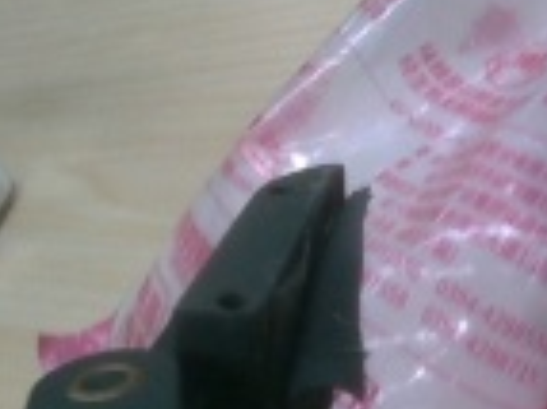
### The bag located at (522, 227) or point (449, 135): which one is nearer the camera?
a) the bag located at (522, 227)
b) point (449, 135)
a) the bag located at (522, 227)

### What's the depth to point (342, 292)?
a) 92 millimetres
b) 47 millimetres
a) 92 millimetres

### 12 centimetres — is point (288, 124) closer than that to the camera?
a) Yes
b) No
b) No

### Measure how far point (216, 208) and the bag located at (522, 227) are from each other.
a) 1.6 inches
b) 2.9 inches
b) 2.9 inches

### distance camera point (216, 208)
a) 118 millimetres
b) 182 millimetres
b) 182 millimetres

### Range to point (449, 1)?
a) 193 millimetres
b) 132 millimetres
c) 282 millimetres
a) 193 millimetres

